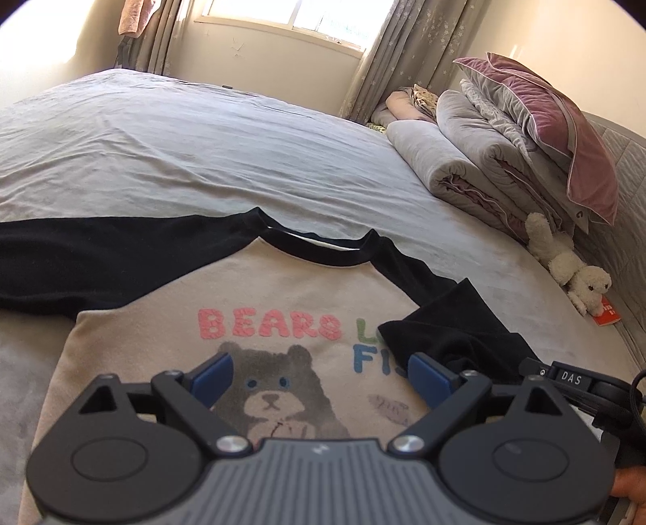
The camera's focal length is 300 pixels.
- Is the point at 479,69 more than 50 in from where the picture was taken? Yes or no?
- no
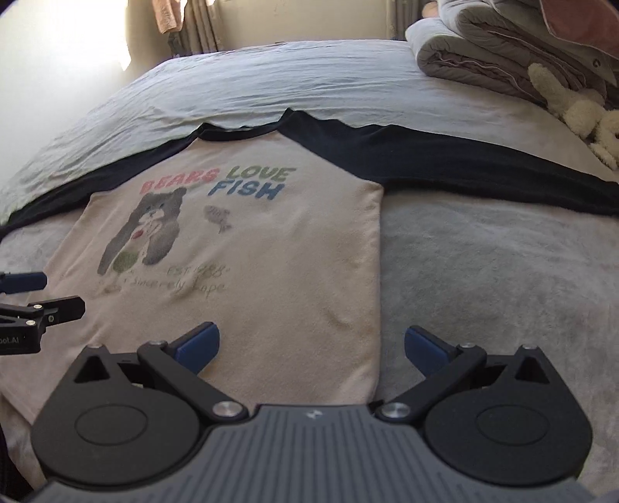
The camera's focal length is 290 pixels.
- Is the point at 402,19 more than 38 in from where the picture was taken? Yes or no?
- yes
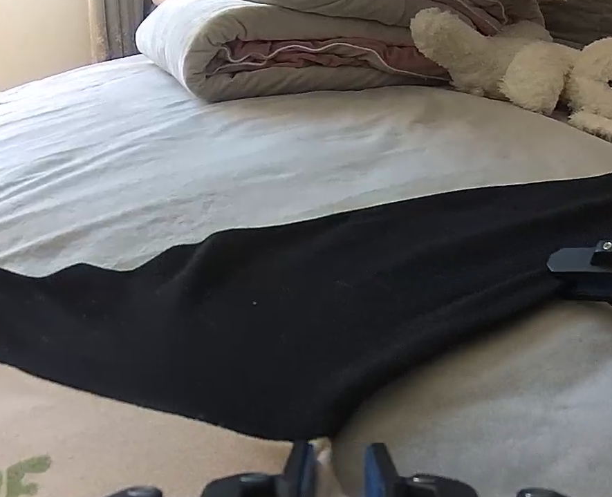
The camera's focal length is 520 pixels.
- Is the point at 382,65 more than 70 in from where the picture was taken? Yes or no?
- no
